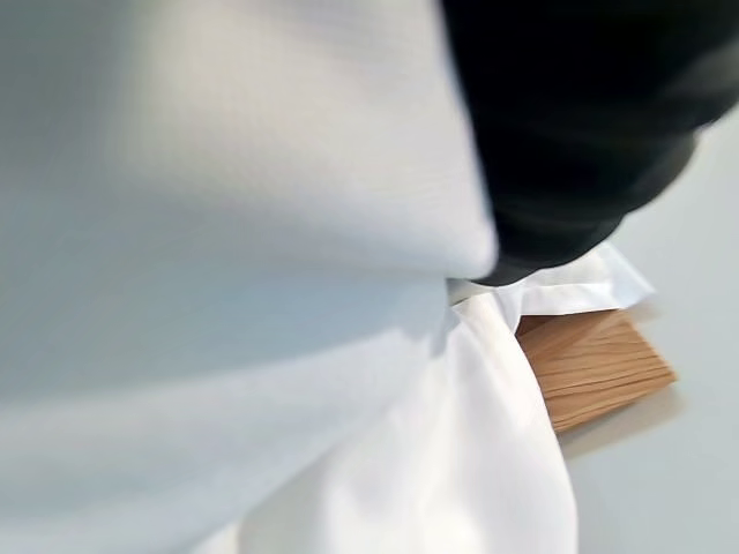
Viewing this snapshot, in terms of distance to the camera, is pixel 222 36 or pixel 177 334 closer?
pixel 222 36

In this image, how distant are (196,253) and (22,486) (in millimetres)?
72

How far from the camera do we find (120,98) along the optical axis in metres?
0.068

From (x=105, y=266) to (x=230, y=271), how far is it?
0.98 inches

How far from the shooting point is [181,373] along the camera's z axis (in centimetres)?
9.4

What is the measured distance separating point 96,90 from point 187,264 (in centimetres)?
3.6

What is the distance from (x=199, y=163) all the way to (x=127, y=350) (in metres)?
0.049

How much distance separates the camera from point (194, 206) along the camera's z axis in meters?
0.074

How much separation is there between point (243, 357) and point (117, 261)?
0.037 m

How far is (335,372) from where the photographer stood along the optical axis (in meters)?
0.116

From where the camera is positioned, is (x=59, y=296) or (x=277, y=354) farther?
(x=277, y=354)

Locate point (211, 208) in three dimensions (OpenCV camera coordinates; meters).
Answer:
(-0.034, -0.019, 0.075)

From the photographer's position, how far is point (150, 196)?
72 mm

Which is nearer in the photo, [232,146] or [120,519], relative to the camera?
[232,146]

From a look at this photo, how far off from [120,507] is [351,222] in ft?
0.332

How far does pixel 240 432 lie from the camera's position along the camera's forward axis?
4.20 inches

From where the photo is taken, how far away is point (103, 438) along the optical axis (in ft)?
0.297

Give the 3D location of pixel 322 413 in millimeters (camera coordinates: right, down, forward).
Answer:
(-18, 38, 119)

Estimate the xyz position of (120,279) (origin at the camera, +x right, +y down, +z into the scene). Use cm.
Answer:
(-5.7, -0.4, 8.0)

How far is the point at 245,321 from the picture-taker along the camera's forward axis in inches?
3.76

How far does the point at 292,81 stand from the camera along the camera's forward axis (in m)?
0.076
